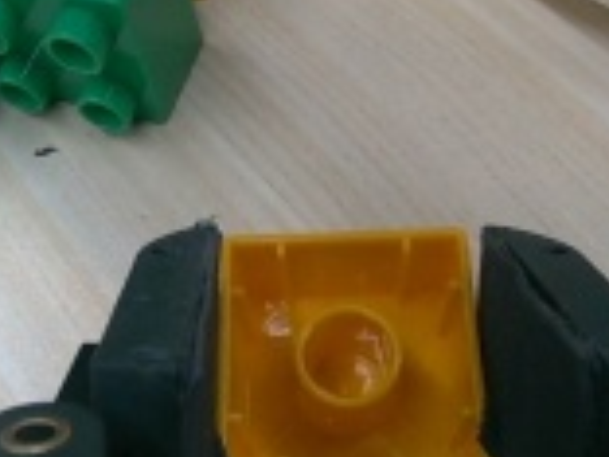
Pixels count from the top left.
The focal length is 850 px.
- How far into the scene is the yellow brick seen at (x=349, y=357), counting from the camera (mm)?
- 93 millimetres.
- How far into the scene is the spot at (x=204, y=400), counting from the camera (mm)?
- 80 millimetres.
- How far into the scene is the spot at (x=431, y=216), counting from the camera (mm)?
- 136 millimetres.
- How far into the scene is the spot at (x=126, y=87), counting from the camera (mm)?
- 138 millimetres.
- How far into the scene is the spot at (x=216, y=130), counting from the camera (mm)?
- 146 millimetres.
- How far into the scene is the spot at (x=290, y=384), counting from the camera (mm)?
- 95 millimetres.
